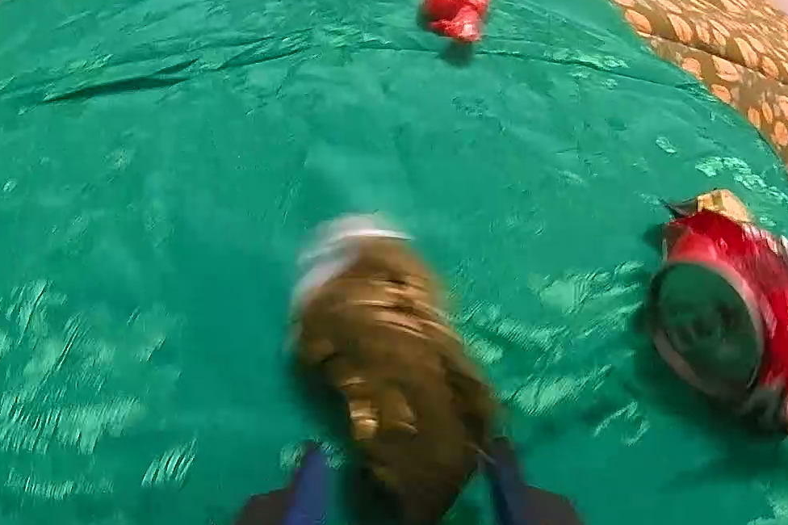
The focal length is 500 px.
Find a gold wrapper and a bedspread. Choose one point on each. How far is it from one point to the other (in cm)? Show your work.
Gold wrapper: pixel (377, 333), depth ~ 12.4 cm
Bedspread: pixel (704, 12), depth ~ 55.2 cm
Difference in the image plane ~ 69.0 cm
Depth difference = 55.2 - 12.4 = 42.8 cm
Total distance = sqrt(difference in the image plane**2 + depth difference**2) = sqrt(69.0**2 + 42.8**2) = 81.2 cm
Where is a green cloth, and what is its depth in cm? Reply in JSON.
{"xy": [45, 359], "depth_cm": 14.0}
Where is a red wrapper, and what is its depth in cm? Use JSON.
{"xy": [458, 2], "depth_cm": 28.4}
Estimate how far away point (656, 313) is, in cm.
17.5
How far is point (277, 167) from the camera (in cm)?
20.2
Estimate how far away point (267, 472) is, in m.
0.135
